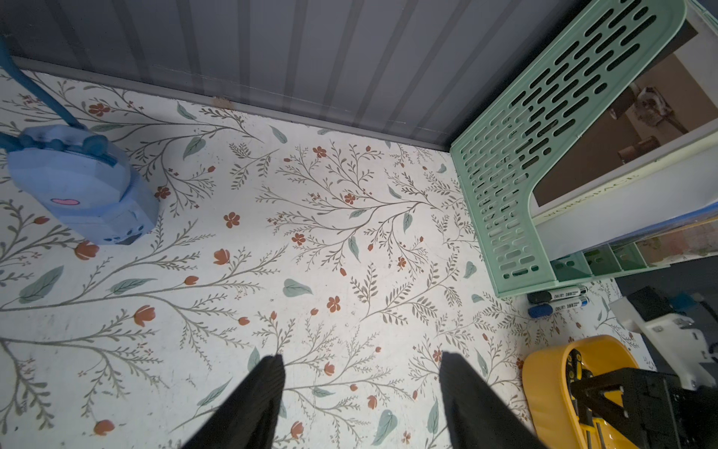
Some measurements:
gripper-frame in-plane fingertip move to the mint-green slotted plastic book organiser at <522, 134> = 21.9 centimeters to the right, 3.6 centimeters up
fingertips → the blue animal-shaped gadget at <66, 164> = 20.7 centimeters
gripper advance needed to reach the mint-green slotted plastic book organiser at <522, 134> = 28.7 centimeters
